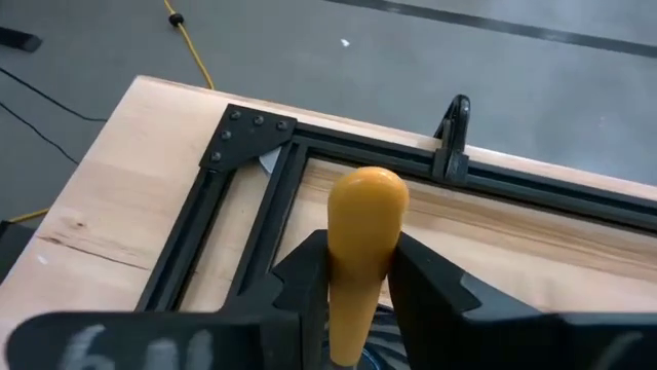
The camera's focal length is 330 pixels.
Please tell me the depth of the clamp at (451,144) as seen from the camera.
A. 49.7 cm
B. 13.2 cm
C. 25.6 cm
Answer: C
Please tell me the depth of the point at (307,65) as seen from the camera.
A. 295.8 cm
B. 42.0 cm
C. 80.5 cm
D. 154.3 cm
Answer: D
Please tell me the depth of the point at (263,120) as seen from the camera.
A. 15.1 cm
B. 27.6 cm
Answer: B
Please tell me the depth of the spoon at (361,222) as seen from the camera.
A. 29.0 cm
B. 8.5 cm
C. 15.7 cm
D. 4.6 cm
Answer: B
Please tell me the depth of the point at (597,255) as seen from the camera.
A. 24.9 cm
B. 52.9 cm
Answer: A
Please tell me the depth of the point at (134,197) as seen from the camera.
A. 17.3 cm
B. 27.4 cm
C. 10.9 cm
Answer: B
